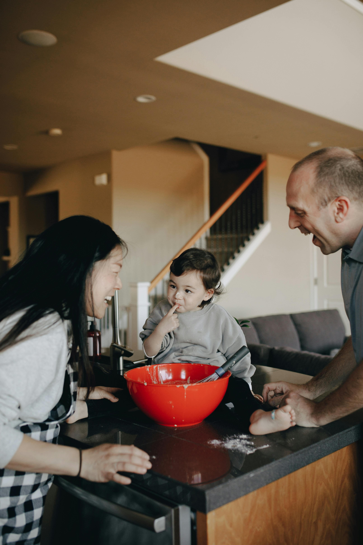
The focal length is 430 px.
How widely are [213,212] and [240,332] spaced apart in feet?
22.7

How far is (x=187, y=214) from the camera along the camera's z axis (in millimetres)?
6875

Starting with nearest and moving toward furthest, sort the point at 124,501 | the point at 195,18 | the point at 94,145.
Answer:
the point at 124,501, the point at 195,18, the point at 94,145

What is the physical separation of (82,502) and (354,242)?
1010mm

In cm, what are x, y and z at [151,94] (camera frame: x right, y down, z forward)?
(-24, -145, 349)

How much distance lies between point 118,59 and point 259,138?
8.50ft

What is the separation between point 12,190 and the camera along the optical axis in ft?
24.2

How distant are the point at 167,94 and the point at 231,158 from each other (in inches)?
181

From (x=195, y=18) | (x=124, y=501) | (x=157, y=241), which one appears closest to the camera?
(x=124, y=501)

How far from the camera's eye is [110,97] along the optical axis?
3.56 m

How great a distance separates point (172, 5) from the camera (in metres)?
2.24

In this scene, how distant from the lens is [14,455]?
2.73ft

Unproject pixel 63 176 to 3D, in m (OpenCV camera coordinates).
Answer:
(-1.82, -1.48, 6.61)

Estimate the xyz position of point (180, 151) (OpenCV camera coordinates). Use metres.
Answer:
(-0.02, -1.92, 6.78)

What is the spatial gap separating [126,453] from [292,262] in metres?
5.85

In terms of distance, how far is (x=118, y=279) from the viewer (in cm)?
108

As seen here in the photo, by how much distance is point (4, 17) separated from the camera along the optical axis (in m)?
2.32

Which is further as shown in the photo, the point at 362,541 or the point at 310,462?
the point at 362,541

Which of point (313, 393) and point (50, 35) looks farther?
point (50, 35)

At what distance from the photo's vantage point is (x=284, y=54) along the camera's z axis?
397 centimetres

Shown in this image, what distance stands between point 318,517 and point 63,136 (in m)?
4.66

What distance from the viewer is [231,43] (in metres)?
3.43
